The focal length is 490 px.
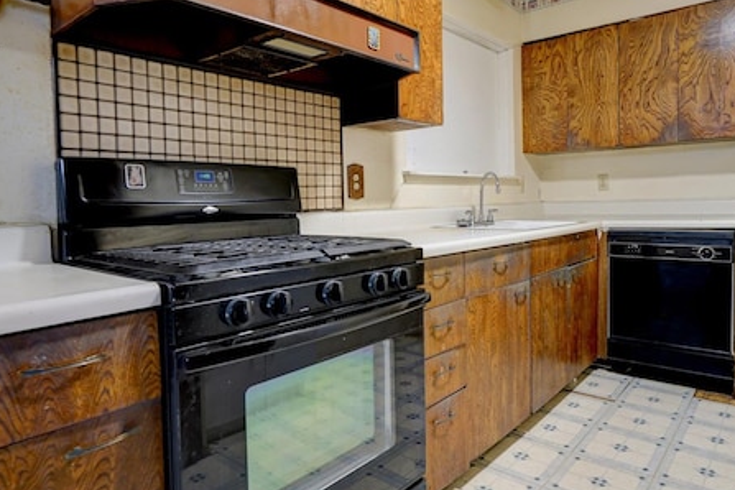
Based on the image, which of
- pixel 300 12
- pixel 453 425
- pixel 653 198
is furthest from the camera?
pixel 653 198

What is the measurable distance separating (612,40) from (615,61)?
0.14 m

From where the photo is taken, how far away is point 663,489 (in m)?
1.75

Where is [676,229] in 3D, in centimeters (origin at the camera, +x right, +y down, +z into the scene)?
(165, -8, 254)

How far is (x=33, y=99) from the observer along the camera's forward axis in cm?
127

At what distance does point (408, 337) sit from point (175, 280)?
27.7 inches

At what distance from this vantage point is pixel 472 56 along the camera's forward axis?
10.0 feet

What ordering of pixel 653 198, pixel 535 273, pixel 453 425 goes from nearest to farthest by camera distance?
pixel 453 425, pixel 535 273, pixel 653 198

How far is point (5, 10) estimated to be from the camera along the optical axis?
1.22 m

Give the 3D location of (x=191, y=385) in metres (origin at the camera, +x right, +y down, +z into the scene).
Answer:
(-0.32, 0.26, 0.95)

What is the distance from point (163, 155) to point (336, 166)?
74cm

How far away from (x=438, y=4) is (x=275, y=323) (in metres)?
1.62

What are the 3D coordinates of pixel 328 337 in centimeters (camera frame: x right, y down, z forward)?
(-9, 22, 118)

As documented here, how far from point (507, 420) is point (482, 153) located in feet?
5.74

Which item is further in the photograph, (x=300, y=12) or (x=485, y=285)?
(x=485, y=285)

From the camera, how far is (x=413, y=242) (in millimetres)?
1610

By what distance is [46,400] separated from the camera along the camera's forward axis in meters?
0.81

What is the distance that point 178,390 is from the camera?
933mm

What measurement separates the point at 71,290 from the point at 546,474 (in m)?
1.75

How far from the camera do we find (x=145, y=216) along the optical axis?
1.40m

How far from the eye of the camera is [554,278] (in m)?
2.34

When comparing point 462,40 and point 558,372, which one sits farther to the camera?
point 462,40

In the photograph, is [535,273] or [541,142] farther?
[541,142]
